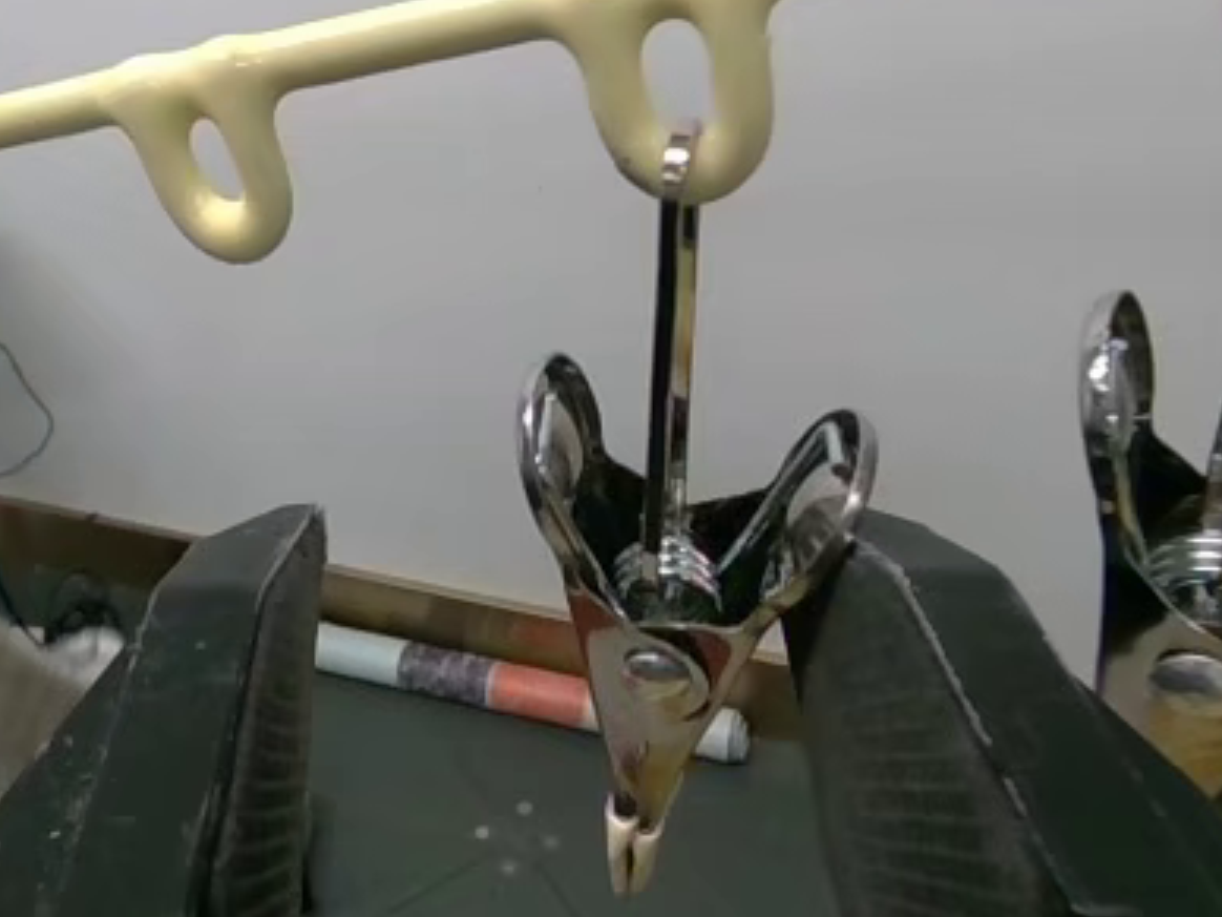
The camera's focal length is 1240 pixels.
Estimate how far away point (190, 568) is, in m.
0.086
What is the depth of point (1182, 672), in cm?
9.9
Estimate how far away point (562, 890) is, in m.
0.938
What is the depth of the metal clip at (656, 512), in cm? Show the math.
Actual size: about 2.5 cm
Edge pixels: (522, 435), (800, 595)
Size in the image = sqrt((800 - 522)^2 + (595 - 435)^2) = 321 px
Distance from the camera = focal length * actual size / size in the image = 1240 * 2.5 / 321 = 9.7 cm
